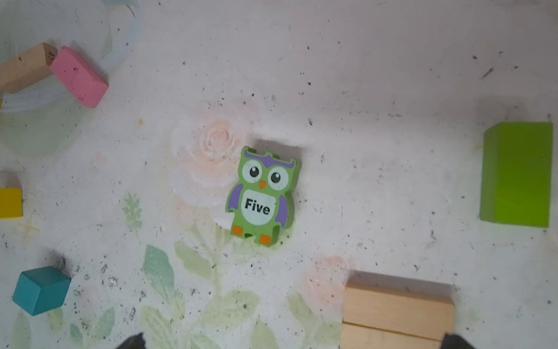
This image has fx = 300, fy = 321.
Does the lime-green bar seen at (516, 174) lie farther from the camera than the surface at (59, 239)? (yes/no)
no
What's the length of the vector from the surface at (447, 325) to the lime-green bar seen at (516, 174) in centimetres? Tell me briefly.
approx 10.3 cm
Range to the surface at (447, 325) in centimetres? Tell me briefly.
Around 19.6 cm.
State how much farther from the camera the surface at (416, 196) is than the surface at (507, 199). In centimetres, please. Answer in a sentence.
It's 4.3 cm farther away.
